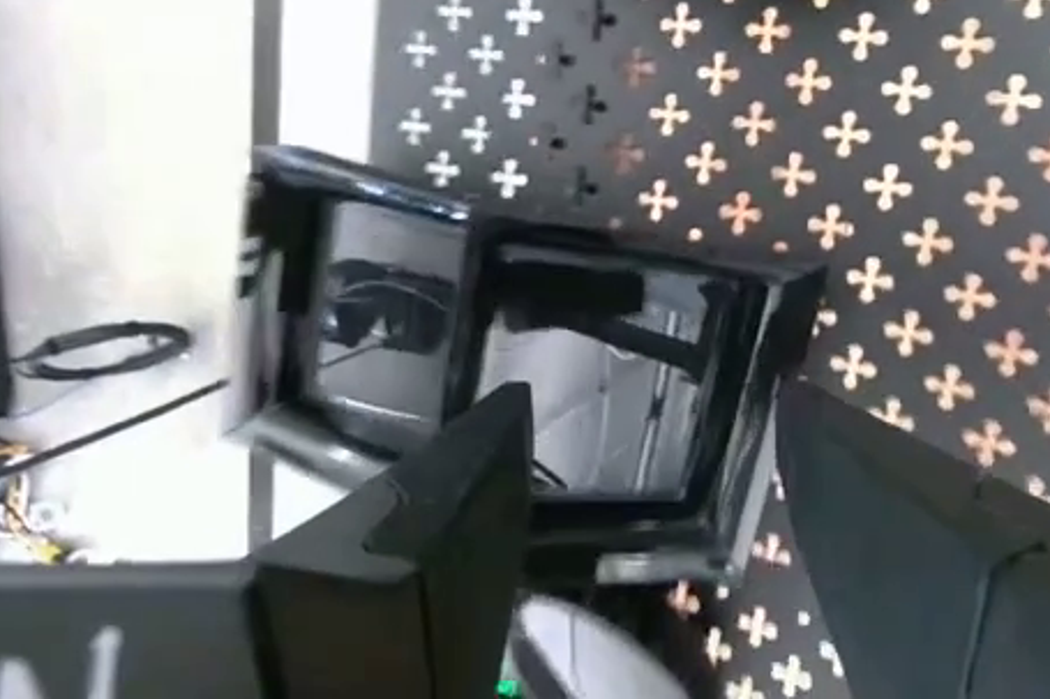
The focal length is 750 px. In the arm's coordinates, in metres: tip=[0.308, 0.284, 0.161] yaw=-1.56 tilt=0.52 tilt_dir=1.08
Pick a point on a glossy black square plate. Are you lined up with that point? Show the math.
Glossy black square plate: at (379, 331)
Going straight down, the gripper lands at: (714, 383)
Gap right in the picture: about -0.063 m
Gap up in the picture: about 0.008 m
Picture right, in the arm's axes = (cos(yaw), sin(yaw)) = (cos(-1.56), sin(-1.56)) = (0.011, -1.000)
Picture up, in the arm's axes = (-sin(yaw), cos(yaw)) = (1.000, 0.011)
Move = gap right * picture right + gap up * picture up = -0.063 * (0.011, -1.000) + 0.008 * (1.000, 0.011) = (0.007, 0.063) m
Target = tip + move = (0.308, 0.284) + (0.007, 0.063) = (0.315, 0.347) m
Distance to move = sqrt(0.007^2 + 0.063^2) = 0.063 m
Lined up (within 0.02 m)? 0.063 >= 0.02, so no
